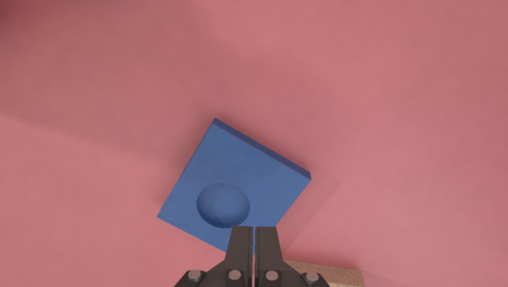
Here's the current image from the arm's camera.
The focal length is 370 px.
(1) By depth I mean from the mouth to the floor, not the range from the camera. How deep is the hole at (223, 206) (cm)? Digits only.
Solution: 0.5
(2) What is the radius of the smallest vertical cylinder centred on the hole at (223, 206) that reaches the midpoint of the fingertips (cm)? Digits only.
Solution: 3.4
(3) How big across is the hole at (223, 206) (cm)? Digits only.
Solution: 3.5
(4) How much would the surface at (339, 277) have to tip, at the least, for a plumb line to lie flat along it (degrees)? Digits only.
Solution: 0
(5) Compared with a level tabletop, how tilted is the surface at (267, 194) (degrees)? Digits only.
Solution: 0
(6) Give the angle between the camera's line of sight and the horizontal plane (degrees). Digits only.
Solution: 66
